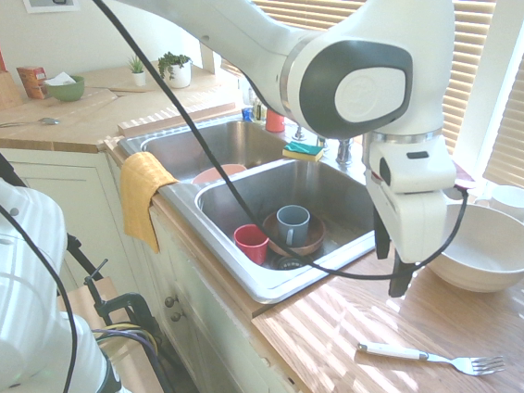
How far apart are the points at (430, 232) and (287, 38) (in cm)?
24.2
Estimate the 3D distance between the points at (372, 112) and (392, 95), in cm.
2.2
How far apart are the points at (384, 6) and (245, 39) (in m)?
0.14
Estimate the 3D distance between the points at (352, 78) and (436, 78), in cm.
10.0
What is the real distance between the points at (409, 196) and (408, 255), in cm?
6.2
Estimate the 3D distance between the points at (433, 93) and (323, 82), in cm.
12.4
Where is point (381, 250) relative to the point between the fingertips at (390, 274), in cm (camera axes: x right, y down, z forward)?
-0.5, -3.2, 2.7
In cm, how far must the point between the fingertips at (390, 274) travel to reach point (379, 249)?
4.3
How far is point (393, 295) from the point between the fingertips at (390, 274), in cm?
4.8
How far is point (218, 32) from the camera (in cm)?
35.7
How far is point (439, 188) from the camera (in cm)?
35.8
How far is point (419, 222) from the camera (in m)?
0.36
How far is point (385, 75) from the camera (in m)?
0.31
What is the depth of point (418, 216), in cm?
36.1
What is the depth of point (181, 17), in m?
0.33
